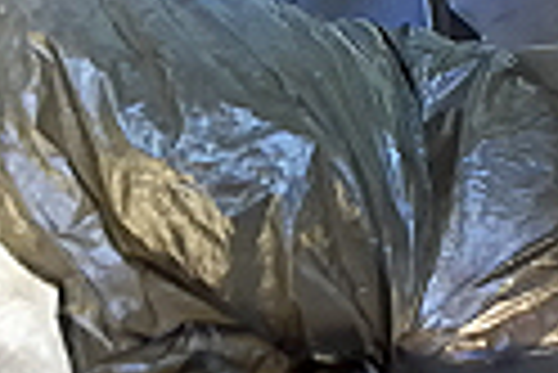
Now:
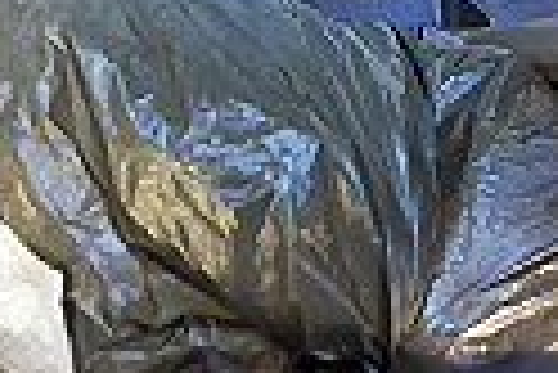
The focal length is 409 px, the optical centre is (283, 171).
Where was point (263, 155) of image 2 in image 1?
[258, 159]
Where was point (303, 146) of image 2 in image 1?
[299, 149]
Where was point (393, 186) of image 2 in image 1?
[389, 186]
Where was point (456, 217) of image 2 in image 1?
[448, 213]
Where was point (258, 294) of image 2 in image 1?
[258, 299]
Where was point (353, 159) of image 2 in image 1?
[348, 161]
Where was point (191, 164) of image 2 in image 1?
[185, 171]
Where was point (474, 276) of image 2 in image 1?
[469, 271]
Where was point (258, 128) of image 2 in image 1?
[252, 132]
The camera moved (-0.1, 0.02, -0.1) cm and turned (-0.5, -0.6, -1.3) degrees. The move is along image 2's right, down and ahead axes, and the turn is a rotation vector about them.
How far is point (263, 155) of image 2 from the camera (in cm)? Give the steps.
In image 1: (258, 159)
Lens distortion: small
With the camera's turn undone = (258, 159) rotated by (0.5, 0.6, 1.3) degrees = (263, 155)
Disparity in x = 263 - 263 = 0 px, too small to triangulate
Depth ≈ 11.9 cm
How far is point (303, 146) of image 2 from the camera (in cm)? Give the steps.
In image 1: (299, 149)
Lens distortion: small
With the camera's turn undone = (299, 149) rotated by (0.5, 0.6, 1.3) degrees = (304, 146)
Disparity in x = 304 - 303 = 1 px, too small to triangulate
Depth ≈ 11.8 cm
